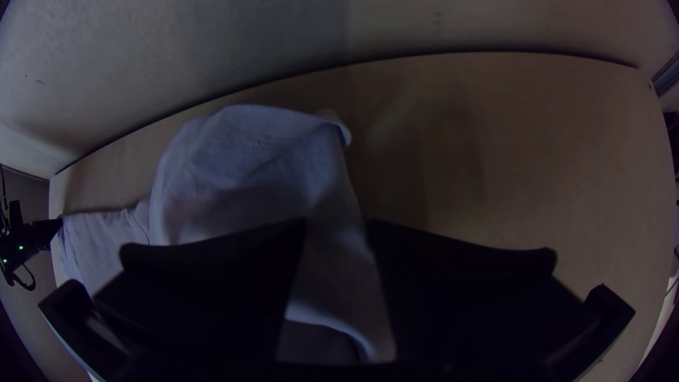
closest between point [148, 112] and point [368, 23] - point [368, 23]
camera range gap point [136, 190] over point [433, 59] - 0.032 m
point [483, 24] observed depth - 0.113 m
depth to point [276, 29] - 0.122 m
